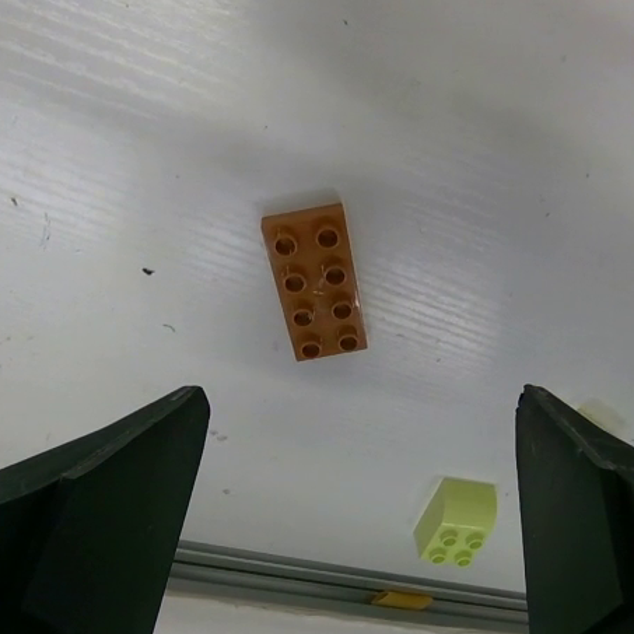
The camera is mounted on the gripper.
how much do we shift the wrist sideways to center the fingers on the orange-brown brick
[mm] A rough figure will do.
Left: 15 mm

From the fingertips, how far forward (along the gripper axis) is the orange-brown brick, in mm? A rough figure will do.
78 mm

